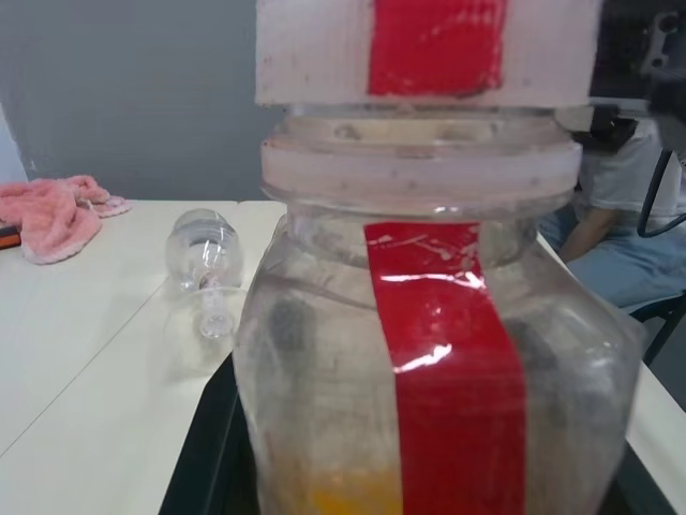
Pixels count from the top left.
Query: How much distance separates the camera from pixel (47, 244)? (in cm) A rough figure will do.
Result: approximately 51 cm
Query: Going by depth from the camera, is pixel (465, 54) the nearer one relative to pixel (129, 223)? Write 1 for yes and 0 for no.
Result: 1
Query: distance camera pixel (5, 335)
(in cm) A rough figure will do.
Result: approximately 37 cm
Query: Which is nearer to us in this shot, pixel (165, 352) or pixel (137, 420)?
Result: pixel (137, 420)
